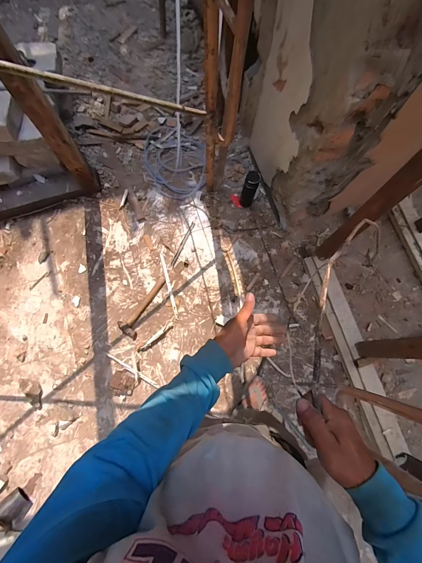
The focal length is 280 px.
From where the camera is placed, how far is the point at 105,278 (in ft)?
4.670

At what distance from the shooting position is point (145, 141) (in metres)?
1.608

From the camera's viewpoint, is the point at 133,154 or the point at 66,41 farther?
the point at 66,41

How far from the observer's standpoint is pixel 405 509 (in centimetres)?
31.4

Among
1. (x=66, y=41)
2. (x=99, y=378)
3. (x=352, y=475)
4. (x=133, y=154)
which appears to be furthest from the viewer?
(x=66, y=41)

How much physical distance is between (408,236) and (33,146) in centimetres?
190.0

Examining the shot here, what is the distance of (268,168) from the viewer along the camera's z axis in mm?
1412

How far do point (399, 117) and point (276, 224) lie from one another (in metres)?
0.648

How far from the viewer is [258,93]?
1258mm

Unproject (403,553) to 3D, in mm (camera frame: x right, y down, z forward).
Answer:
(201, 285, 297)

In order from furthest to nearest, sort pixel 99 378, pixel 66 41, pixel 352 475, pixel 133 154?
1. pixel 66 41
2. pixel 133 154
3. pixel 99 378
4. pixel 352 475

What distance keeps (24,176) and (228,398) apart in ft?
4.919

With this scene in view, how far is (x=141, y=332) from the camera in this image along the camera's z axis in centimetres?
136.8

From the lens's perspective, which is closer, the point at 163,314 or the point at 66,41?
the point at 163,314

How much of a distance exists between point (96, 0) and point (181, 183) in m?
1.594

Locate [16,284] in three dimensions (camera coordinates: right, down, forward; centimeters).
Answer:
(-97.1, 1.6, 141.6)

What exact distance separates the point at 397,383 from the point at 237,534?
142.7 centimetres

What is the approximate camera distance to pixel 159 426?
39.5cm

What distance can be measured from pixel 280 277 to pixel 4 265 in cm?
138.9

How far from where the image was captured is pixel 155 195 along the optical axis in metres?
1.533

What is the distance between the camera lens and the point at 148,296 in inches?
55.49

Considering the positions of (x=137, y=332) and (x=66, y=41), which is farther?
(x=66, y=41)

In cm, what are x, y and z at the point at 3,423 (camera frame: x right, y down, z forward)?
(-93.2, 63.6, 127.5)
